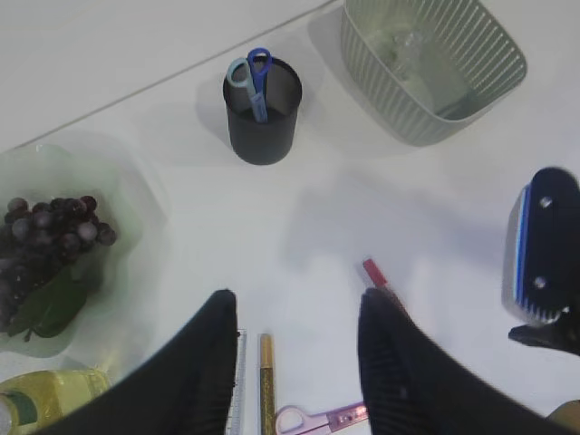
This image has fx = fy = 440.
Question: is the point at (411, 140) more distant from the lens than the point at (275, 399)
Answer yes or no.
Answer: yes

Question: is the point at (246, 256) more distant from the lens than the point at (244, 41)
Answer yes or no.
Answer: no

Question: What's the range from the camera to the point at (336, 137)? Round it. Say it as you would aloud.
Answer: fifty-seven centimetres

Question: Estimate the distance from the camera to the basket at (489, 86). Round it. Say it as you would aloud.
Answer: fifty-six centimetres

Question: Give me the depth of the point at (229, 240). Round it. Say it as you would aloud.
Answer: fifty-one centimetres

Question: What's the depth of the point at (356, 305) in this frame? Round it. Say it as you would aloud.
Answer: fifty centimetres

